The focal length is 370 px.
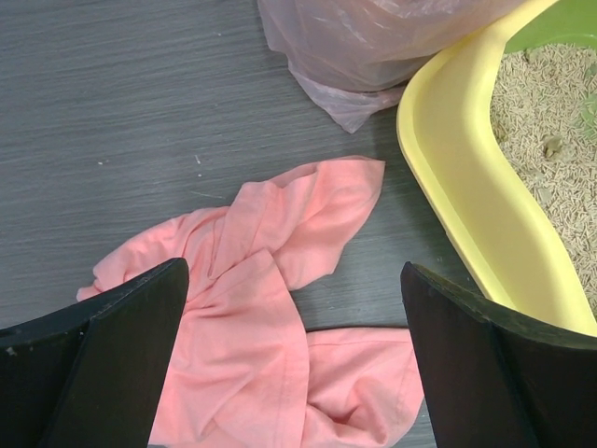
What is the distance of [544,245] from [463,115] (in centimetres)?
9.7

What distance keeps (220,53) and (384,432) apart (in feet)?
1.371

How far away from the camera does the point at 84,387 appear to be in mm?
77

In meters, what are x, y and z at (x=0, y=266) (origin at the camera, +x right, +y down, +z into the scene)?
(-0.322, 0.044, 0.389)

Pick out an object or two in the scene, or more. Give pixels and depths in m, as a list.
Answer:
- pink cloth (271,309): 0.340 m

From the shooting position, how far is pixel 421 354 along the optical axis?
0.125m

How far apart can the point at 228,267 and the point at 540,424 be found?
11.06 inches

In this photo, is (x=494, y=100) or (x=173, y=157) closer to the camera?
(x=494, y=100)

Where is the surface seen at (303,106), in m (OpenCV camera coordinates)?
(0.005, -0.128, 0.393)

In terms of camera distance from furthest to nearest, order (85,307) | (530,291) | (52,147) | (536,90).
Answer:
(52,147)
(536,90)
(530,291)
(85,307)

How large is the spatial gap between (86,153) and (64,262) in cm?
12.1

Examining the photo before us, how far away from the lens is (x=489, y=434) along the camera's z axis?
3.31 inches

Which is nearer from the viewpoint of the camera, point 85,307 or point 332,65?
point 85,307

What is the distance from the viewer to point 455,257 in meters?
0.367

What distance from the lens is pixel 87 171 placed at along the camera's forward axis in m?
0.397

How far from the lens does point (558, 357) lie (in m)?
0.060

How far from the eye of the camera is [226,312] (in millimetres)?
332

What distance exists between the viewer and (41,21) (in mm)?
421
